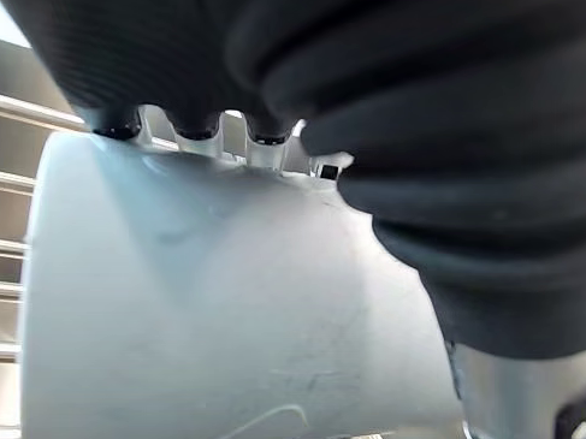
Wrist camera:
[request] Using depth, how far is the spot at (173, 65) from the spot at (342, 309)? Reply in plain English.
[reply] Around 6.8 centimeters.
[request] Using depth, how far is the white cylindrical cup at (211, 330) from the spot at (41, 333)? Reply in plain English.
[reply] Around 3.6 centimeters.
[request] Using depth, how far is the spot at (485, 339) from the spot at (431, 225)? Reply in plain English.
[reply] Around 2.4 centimeters.
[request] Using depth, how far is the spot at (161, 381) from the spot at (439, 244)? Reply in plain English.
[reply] Around 6.8 centimeters.
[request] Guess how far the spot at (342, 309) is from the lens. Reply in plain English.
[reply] Approximately 9.6 centimeters.
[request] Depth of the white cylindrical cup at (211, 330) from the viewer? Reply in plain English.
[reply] It's about 8.5 centimeters away.
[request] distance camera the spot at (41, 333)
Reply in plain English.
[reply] The depth is 7.8 centimeters.
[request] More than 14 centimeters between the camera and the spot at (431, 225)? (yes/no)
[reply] no
